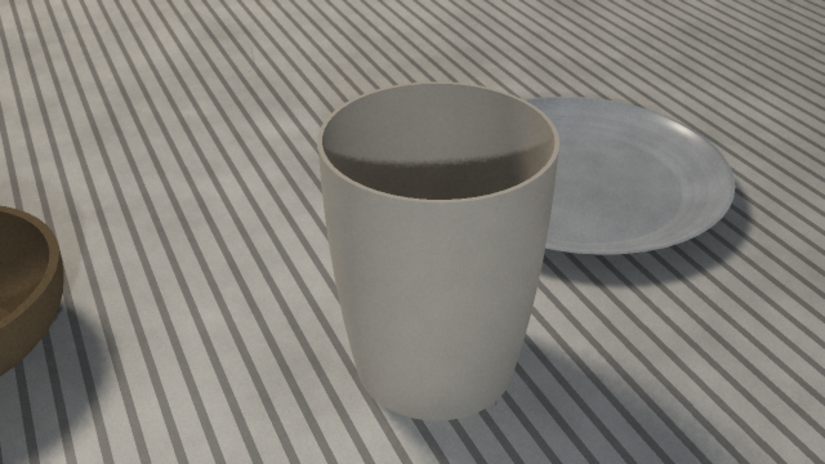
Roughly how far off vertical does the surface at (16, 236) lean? 11°
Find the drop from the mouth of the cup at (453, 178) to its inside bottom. 10.3 cm
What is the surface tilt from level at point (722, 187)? 32°
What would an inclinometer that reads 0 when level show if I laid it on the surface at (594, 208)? 0°
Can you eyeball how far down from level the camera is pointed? 36°
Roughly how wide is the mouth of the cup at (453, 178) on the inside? 8.2 cm
